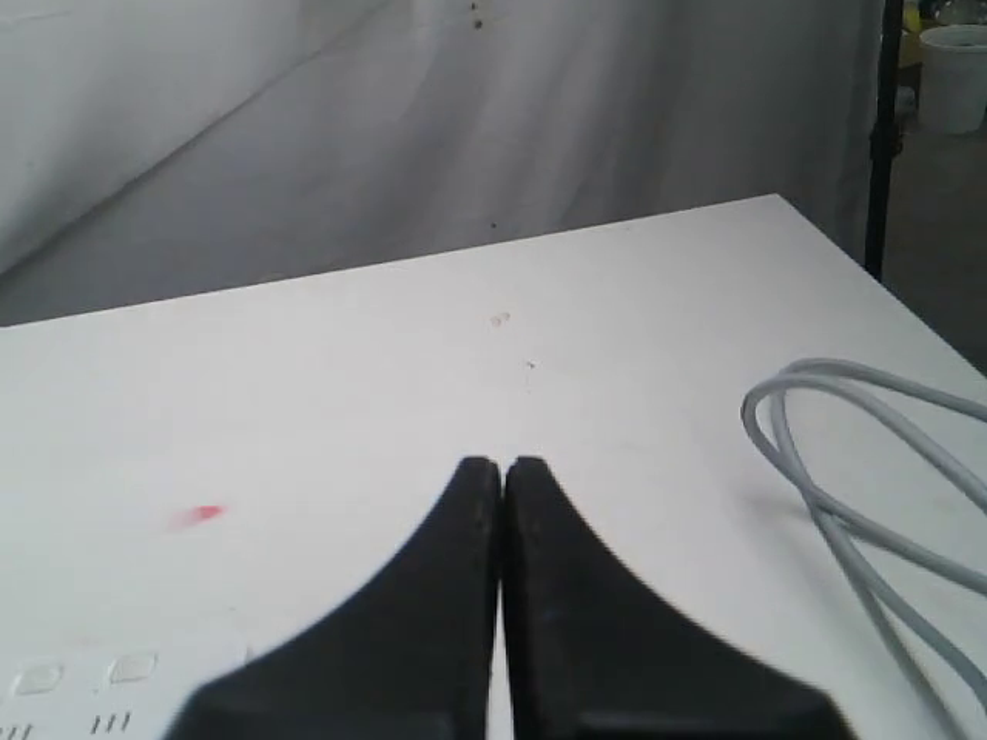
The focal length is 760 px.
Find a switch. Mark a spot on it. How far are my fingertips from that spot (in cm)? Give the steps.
Where the fingertips would meet: pixel (502, 554), depth ≈ 12.0 cm
Switch: pixel (134, 666), depth ≈ 33.5 cm
Forward = object depth − fingertip depth = 33.5 − 12.0 = 21.5 cm
Right of the fingertips ≈ -15.7 cm
Down from the fingertips ≈ 10.9 cm
Total distance = √(forward² + right² + down²) = √(21.5² + (-15.7)² + 10.9²) = 28.8 cm
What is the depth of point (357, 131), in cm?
90.1
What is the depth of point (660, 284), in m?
0.598
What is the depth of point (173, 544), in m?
0.433
